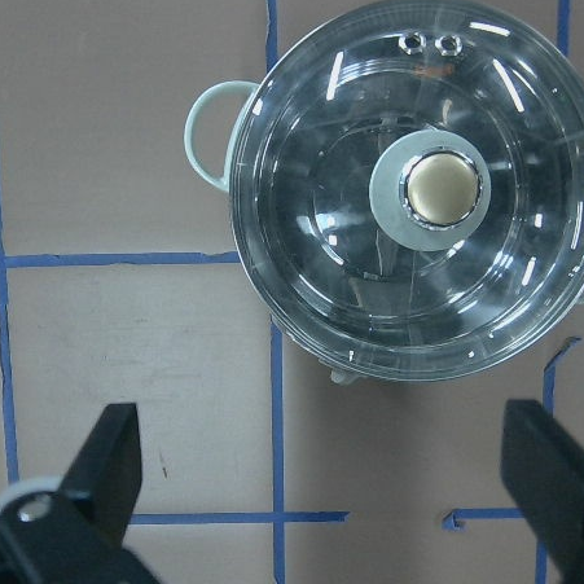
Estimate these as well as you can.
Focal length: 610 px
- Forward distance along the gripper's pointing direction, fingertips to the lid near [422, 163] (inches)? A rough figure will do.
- 7 inches
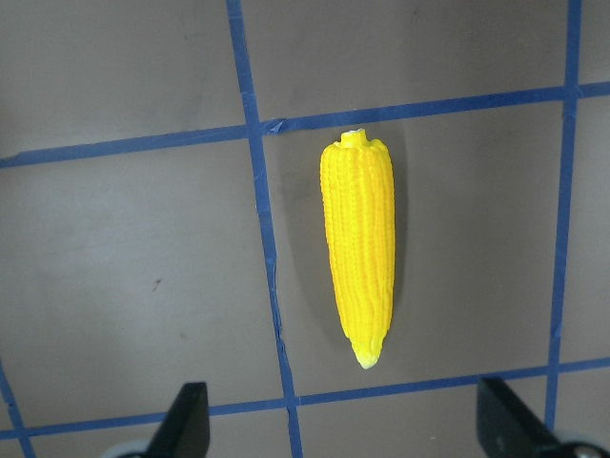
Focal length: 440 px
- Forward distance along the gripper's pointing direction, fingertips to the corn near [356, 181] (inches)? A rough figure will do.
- 6 inches
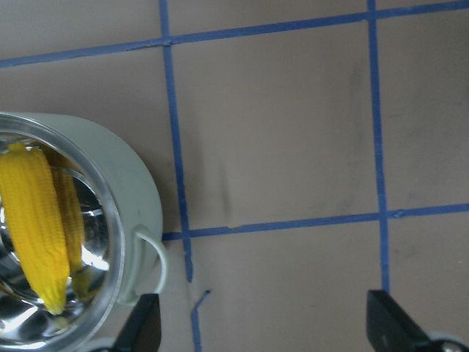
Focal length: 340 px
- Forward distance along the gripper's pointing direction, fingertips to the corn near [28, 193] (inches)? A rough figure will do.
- 6 inches
